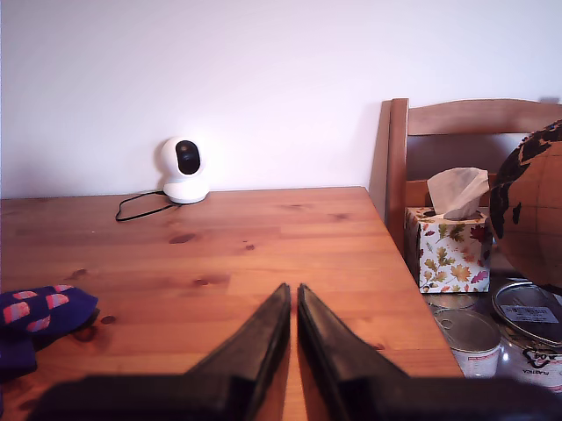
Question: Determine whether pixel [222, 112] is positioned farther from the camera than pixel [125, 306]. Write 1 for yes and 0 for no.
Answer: 1

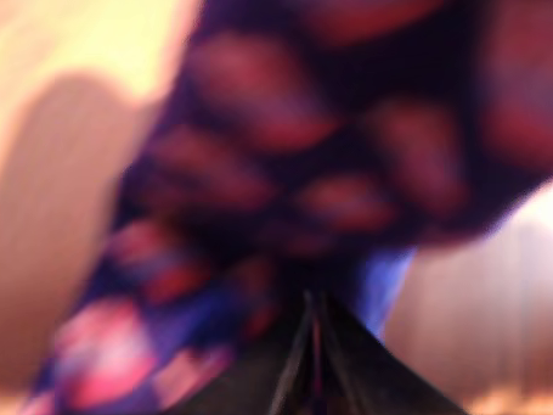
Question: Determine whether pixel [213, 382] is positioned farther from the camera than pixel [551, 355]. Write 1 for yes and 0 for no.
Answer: 0

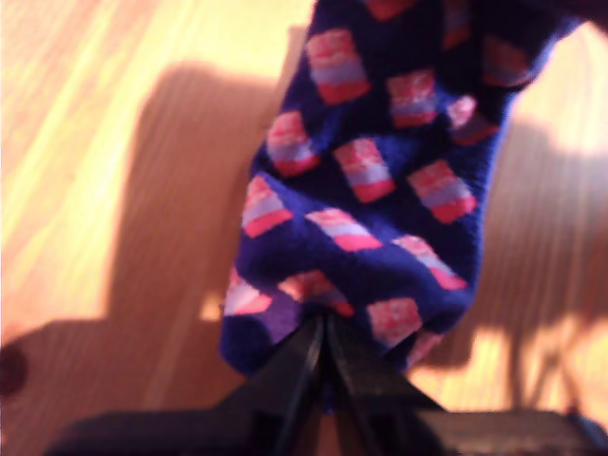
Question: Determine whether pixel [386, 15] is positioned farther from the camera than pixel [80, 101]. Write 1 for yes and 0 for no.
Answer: 0

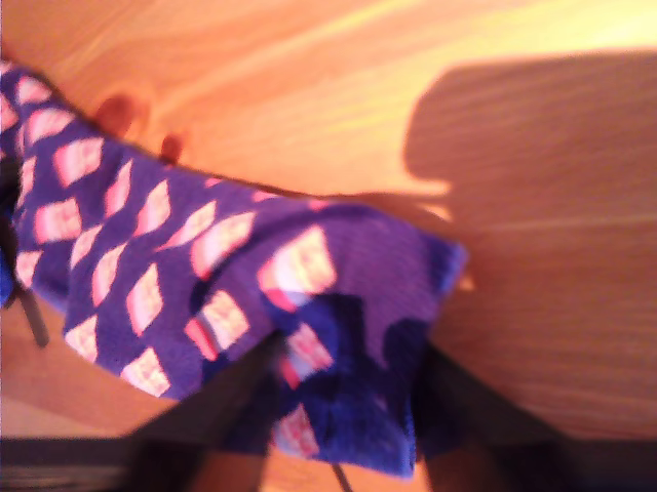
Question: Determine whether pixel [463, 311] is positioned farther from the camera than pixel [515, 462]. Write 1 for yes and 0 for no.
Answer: 1

